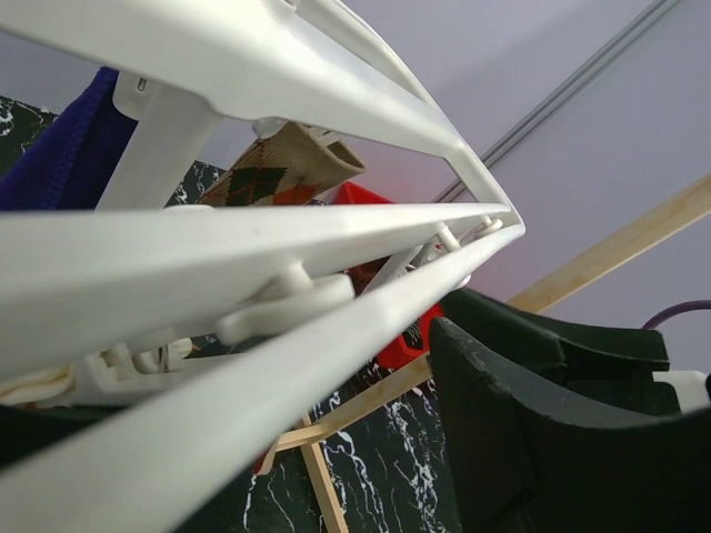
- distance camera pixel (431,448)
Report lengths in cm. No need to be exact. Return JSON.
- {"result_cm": 75}
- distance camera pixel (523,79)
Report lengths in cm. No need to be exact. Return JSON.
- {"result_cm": 89}
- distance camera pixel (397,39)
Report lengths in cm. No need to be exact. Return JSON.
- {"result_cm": 72}
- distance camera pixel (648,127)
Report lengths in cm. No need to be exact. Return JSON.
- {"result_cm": 84}
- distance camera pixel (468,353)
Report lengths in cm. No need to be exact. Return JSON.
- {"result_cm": 11}
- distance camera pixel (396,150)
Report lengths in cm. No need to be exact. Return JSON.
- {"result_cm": 94}
